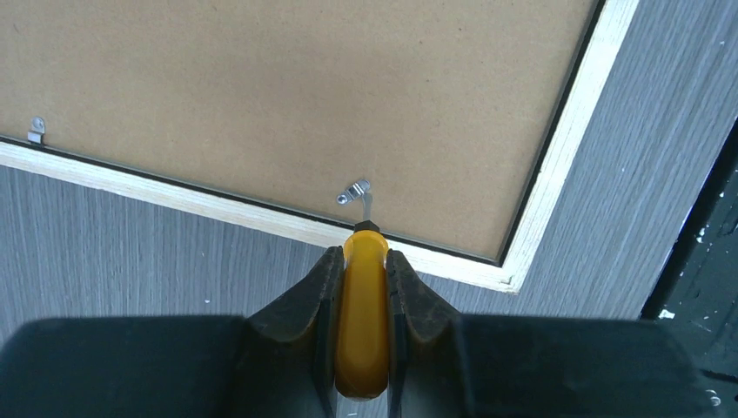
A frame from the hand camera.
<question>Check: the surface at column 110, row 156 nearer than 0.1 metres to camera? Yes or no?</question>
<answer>No.</answer>
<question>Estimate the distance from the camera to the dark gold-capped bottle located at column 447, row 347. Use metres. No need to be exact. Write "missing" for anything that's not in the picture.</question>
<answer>missing</answer>
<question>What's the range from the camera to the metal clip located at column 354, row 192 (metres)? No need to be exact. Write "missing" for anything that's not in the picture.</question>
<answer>About 0.22 metres.</answer>
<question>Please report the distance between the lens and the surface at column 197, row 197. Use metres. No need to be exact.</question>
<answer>About 0.23 metres.</answer>
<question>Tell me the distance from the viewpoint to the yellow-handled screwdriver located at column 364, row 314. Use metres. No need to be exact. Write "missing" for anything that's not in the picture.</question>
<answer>About 0.08 metres.</answer>
